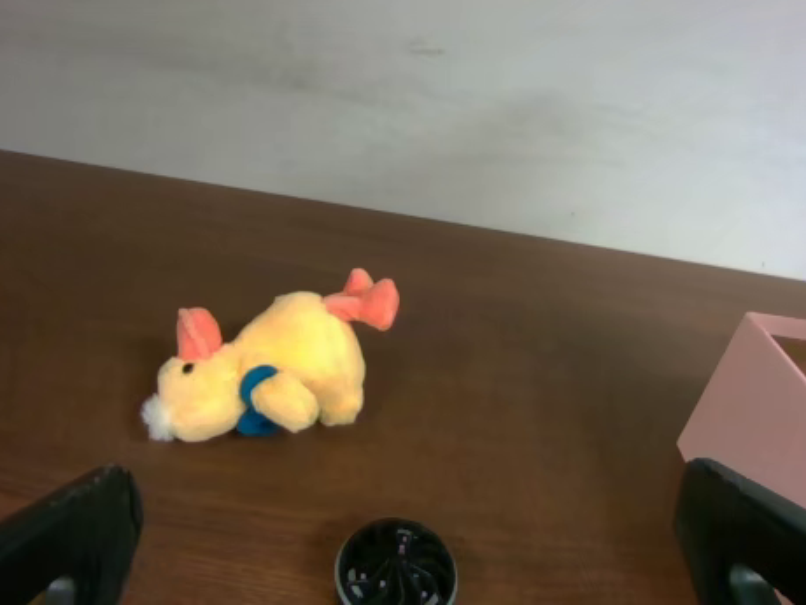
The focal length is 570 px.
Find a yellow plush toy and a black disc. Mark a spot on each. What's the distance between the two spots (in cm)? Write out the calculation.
Yellow plush toy: at (256, 384), depth ~ 30.0 cm
Black disc: at (396, 569), depth ~ 23.7 cm
Difference in the image plane ~ 10.1 cm
Depth difference = 30.0 - 23.7 = 6.3 cm
Straight-line distance = sqrt(difference in the image plane**2 + depth difference**2) = sqrt(10.1**2 + 6.3**2) = 11.9 cm
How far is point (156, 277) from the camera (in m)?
0.444
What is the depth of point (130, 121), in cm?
59.1
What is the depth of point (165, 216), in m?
0.535
